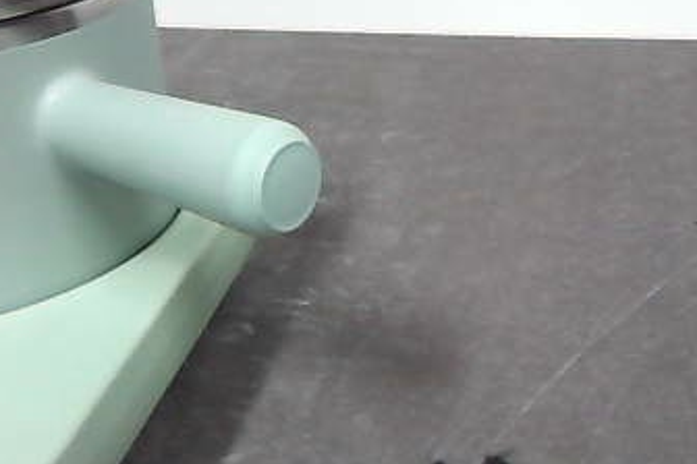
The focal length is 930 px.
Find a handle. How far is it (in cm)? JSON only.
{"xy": [243, 168], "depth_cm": 24.0}
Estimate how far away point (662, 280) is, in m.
0.416
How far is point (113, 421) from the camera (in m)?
0.267
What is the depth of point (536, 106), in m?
0.601
